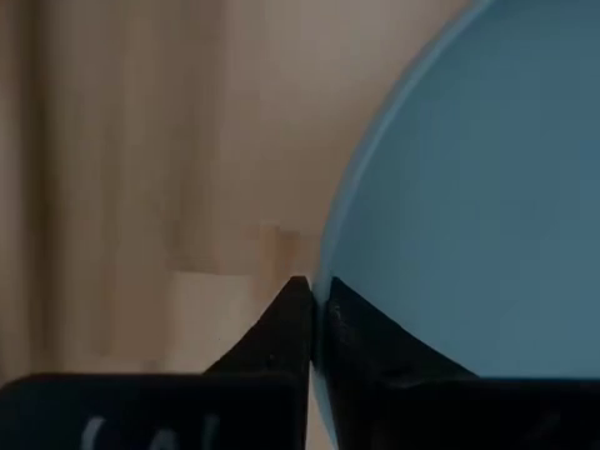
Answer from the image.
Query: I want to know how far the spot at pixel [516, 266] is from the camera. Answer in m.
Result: ~0.133 meters.
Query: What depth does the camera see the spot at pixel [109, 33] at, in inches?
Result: ~7.0 inches.
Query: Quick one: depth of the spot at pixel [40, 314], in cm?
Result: ~19.9 centimeters.
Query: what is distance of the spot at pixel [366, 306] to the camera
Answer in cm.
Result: ~8.6 centimeters.
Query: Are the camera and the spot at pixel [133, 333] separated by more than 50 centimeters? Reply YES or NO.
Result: NO.
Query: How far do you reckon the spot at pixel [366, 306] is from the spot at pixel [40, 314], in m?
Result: ~0.187 meters.
